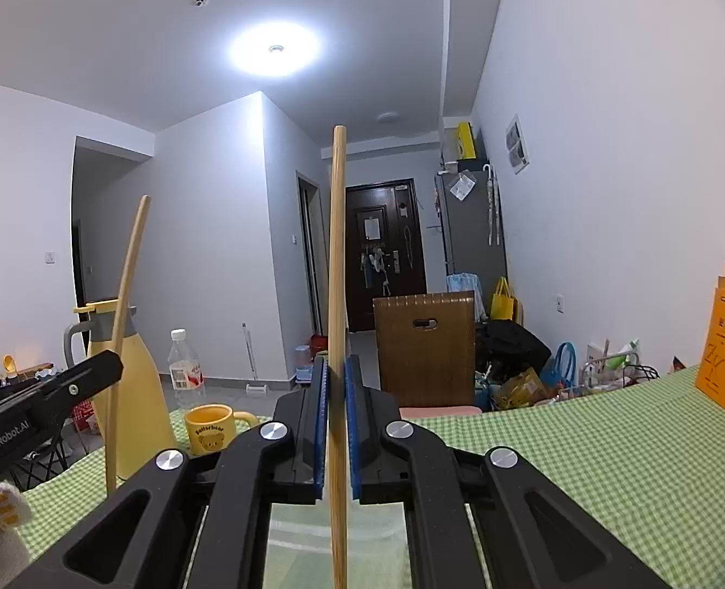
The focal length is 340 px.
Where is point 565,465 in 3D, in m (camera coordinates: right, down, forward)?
(0.312, 0.259, 0.392)

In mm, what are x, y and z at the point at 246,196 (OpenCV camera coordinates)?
(-999, -848, 2696)

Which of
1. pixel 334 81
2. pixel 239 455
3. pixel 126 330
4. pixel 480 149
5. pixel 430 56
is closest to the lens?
pixel 239 455

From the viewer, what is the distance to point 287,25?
1.733 m

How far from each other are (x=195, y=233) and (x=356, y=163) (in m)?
2.761

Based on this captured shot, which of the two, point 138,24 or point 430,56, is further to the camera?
point 430,56

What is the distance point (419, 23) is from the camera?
184.2 centimetres

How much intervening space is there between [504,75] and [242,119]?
88.82 inches

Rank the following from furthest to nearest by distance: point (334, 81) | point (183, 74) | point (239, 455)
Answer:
point (334, 81) → point (183, 74) → point (239, 455)

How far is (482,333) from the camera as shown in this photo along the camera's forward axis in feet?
6.102

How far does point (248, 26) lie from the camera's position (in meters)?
1.645

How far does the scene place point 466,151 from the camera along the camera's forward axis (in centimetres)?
297.3

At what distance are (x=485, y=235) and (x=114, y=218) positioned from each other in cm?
397.0

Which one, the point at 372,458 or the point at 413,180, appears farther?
the point at 413,180

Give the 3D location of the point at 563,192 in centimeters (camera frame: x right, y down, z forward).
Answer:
(103.2, -49.9, 143.4)

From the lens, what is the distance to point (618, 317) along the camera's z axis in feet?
3.401

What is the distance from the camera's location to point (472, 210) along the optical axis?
2875 mm

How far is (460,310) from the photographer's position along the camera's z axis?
1241 mm

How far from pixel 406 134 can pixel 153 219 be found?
11.075ft

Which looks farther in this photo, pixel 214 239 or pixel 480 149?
pixel 480 149

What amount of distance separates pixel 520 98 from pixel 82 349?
12.188ft

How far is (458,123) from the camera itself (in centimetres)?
327.6

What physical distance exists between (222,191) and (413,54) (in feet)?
6.827
